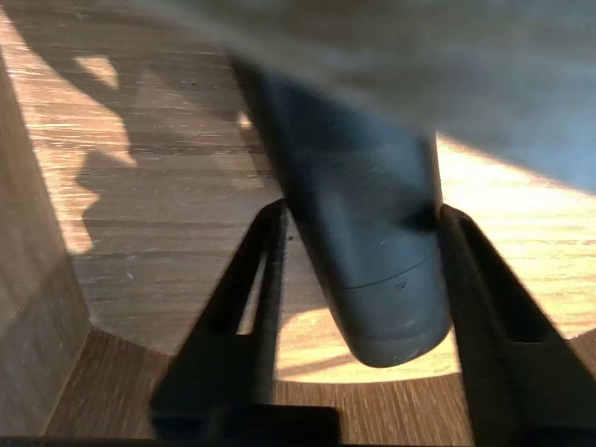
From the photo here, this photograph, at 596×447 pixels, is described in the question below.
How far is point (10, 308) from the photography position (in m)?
0.11

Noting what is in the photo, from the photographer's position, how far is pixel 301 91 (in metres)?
0.10

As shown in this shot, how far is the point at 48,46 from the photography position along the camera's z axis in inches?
4.17

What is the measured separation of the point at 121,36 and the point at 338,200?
69mm

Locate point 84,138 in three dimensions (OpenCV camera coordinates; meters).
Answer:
(-0.061, -0.024, 0.120)

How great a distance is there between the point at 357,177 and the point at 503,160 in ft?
0.19

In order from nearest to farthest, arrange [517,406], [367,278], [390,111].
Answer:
1. [517,406]
2. [390,111]
3. [367,278]

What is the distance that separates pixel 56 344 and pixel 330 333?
3.97 inches

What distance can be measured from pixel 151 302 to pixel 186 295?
13 millimetres

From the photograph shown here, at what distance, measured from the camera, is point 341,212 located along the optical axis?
0.12 meters

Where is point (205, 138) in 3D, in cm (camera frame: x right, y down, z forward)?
(-2.7, -2.5, 12.2)

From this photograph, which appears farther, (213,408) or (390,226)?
(390,226)

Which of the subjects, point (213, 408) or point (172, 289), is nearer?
point (213, 408)

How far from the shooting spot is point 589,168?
0.444 ft

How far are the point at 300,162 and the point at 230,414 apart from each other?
6.6cm

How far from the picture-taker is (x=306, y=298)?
0.534 ft

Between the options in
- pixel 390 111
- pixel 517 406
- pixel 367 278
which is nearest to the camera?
pixel 517 406

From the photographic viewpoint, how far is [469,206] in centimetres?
14.1

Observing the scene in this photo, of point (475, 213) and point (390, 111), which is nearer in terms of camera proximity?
point (390, 111)

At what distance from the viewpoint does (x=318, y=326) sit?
17.2cm

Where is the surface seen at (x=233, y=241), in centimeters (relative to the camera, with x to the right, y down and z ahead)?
(-2.2, 0.6, 14.4)

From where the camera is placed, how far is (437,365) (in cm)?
19.3

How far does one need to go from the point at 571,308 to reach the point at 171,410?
0.18m
